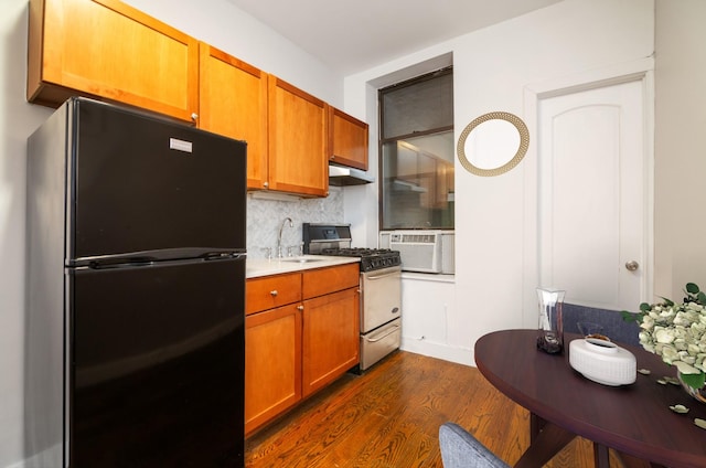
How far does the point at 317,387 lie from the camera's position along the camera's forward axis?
208 centimetres

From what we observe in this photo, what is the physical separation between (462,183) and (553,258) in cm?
92

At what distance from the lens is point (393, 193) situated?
3410 mm

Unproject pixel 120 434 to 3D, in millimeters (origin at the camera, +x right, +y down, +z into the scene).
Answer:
(-828, 714, 1108)

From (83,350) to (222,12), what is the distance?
2.34m

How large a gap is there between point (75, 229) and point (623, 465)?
2.37m

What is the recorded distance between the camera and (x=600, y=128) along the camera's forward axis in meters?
2.25

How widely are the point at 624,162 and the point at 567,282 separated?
0.92 meters

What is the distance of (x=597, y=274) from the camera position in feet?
7.42

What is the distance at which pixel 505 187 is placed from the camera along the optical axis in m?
2.53

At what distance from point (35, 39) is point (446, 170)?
9.36ft

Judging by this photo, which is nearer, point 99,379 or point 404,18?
point 99,379

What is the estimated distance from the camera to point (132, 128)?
113 cm

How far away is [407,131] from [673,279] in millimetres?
2410

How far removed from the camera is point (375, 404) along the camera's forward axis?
2.11 m

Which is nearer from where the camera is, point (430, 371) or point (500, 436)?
point (500, 436)

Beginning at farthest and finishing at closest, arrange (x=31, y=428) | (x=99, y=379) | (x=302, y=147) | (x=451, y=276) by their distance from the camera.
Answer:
(x=451, y=276) → (x=302, y=147) → (x=31, y=428) → (x=99, y=379)

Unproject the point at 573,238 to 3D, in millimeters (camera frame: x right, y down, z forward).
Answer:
(1659, 37, 2344)

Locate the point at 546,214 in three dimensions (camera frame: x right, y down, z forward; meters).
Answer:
(1.52, -0.15, 2.45)

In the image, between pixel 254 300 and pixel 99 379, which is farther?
pixel 254 300

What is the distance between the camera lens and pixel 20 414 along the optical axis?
144 cm

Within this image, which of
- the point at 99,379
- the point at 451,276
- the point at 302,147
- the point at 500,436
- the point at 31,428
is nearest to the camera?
the point at 99,379

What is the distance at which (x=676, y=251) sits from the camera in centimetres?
175
